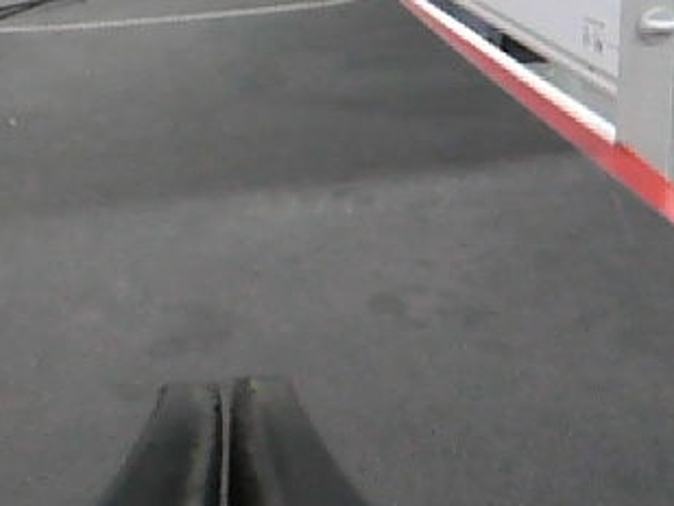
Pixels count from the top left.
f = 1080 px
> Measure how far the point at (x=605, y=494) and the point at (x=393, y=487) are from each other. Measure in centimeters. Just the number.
8.1
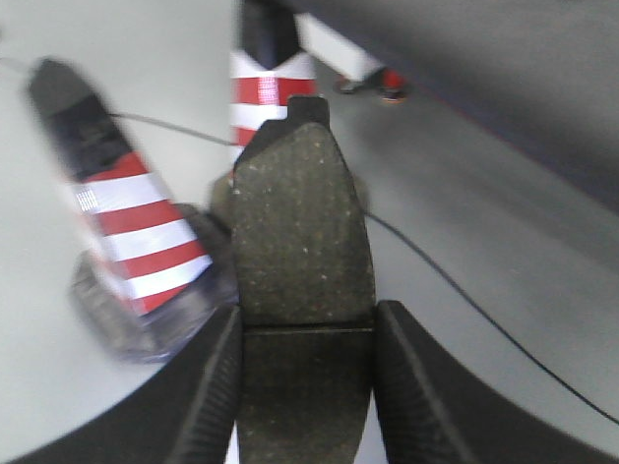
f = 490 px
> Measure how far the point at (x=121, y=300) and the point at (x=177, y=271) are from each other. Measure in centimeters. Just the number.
14.2
